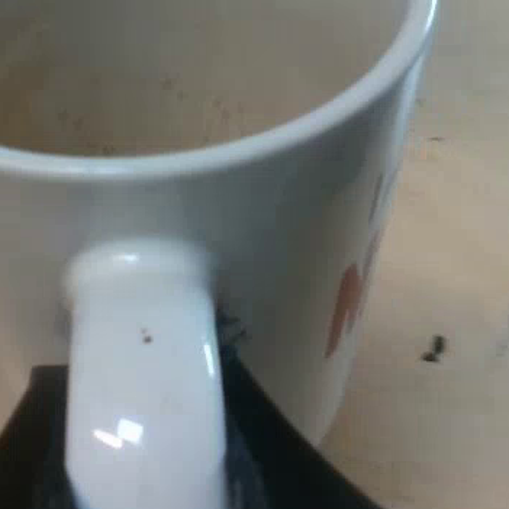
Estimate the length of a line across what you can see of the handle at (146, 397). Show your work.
Actual size ≈ 1.6 cm
Endpoints: (68, 400), (221, 395)
Size in pixels = √((221 - 68)² + (400 - 395)²) = 153 px
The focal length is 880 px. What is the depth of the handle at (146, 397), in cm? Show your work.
Distance from the camera = focal length · actual size / size in pixels = 880 · 1.6 / 153 = 9.2 cm
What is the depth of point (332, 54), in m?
0.149
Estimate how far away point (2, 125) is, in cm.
16.3
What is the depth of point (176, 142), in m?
0.179
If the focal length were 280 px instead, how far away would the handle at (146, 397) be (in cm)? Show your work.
Distance from the camera = focal length · actual size / size in pixels = 280 · 1.6 / 153 = 2.9 cm
